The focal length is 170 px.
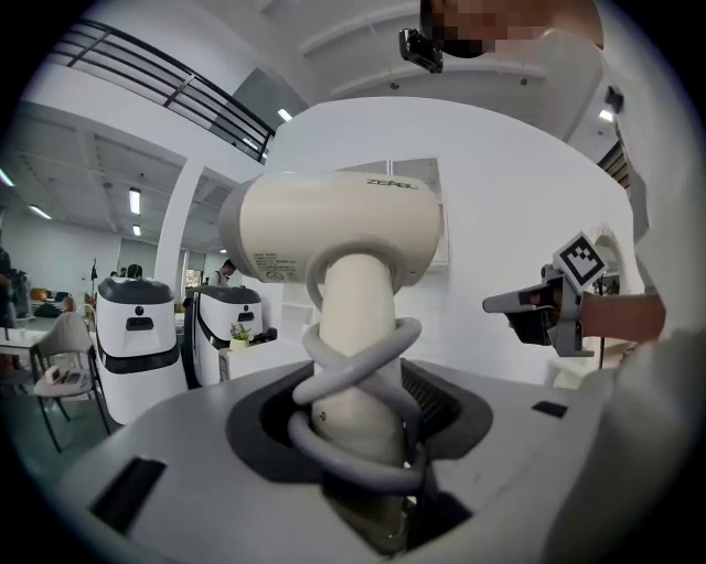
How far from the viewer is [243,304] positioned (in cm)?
117.9

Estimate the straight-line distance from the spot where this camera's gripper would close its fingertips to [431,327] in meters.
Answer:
0.951

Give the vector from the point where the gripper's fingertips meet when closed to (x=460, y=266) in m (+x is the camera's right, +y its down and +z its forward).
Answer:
(0.603, -0.136, 0.769)

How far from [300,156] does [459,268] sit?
1909 millimetres

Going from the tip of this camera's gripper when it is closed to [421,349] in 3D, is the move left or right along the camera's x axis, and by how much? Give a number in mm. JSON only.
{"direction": "right", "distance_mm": 390}

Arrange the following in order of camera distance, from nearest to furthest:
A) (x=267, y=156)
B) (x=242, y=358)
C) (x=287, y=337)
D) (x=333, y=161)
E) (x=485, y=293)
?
(x=242, y=358) < (x=485, y=293) < (x=287, y=337) < (x=333, y=161) < (x=267, y=156)

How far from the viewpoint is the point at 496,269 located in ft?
2.575

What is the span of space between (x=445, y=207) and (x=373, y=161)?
51.5 cm

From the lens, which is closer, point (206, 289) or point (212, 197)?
point (206, 289)

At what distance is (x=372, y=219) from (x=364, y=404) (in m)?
0.101

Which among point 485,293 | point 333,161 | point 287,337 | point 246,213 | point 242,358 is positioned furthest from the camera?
point 333,161

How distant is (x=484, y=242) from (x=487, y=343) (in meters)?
0.582

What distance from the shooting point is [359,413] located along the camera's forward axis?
0.224 feet

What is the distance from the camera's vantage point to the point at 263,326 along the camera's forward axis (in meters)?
1.510

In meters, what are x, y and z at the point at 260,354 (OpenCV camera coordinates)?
(-0.487, 0.382, 0.746)

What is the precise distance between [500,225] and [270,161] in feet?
8.454

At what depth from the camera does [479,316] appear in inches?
31.74

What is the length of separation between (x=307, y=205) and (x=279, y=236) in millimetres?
25

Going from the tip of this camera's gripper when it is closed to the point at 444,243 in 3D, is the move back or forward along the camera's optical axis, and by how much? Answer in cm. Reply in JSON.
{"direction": "forward", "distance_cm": 64.4}

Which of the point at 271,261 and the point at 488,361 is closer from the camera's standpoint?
the point at 271,261

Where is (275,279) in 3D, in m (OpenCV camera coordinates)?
(-0.058, -0.001, 0.113)

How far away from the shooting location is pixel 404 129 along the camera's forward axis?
109.9 centimetres

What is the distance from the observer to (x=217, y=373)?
911mm

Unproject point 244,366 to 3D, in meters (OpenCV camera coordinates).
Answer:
(-0.505, 0.392, 0.622)

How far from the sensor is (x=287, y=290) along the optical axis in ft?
3.397

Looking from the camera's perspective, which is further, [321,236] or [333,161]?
[333,161]

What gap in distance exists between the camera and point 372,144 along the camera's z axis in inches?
47.52
